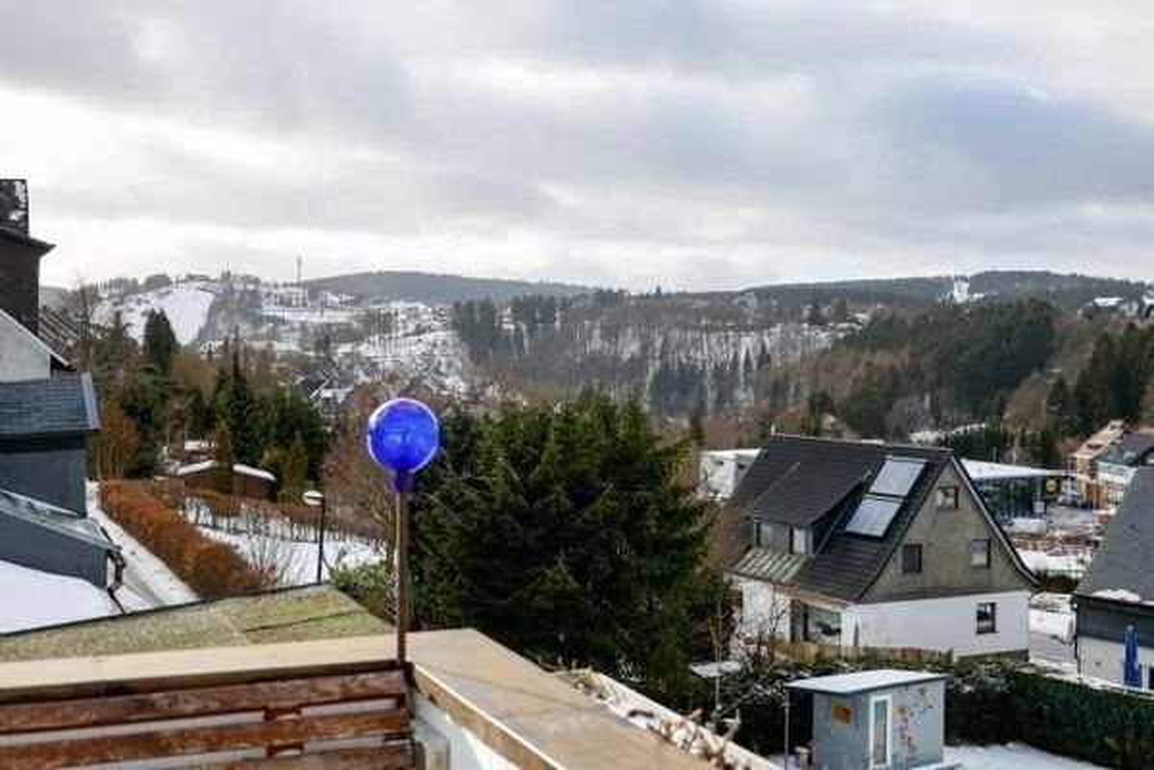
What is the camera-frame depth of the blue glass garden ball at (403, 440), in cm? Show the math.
Opposite edges: (404, 397), (404, 473)
Real size across the view ≈ 24.4 cm
Size in pixels = 473 - 397 = 76 px
Focal length ≈ 1180 px
Distance = focal length · real size / size in pixels = 1180 · 24.4 / 76 = 378.8 cm
